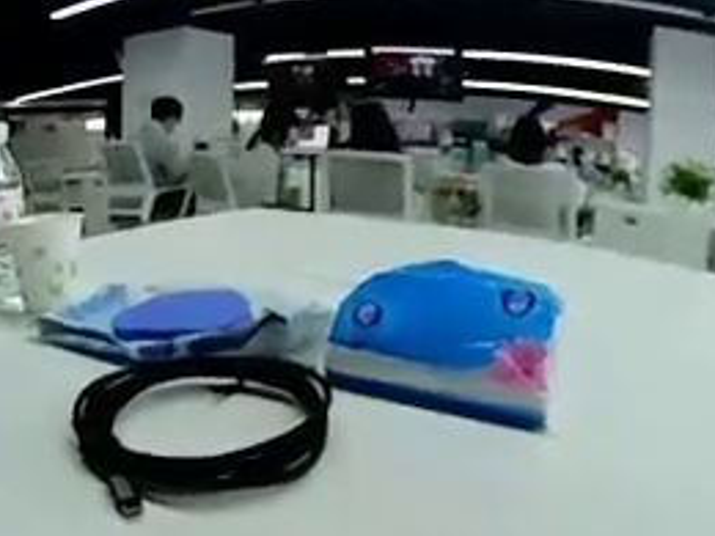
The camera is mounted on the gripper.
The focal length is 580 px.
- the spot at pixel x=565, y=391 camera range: 0.36m
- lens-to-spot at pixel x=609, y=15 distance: 5.03m
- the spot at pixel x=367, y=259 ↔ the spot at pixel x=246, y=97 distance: 5.34m
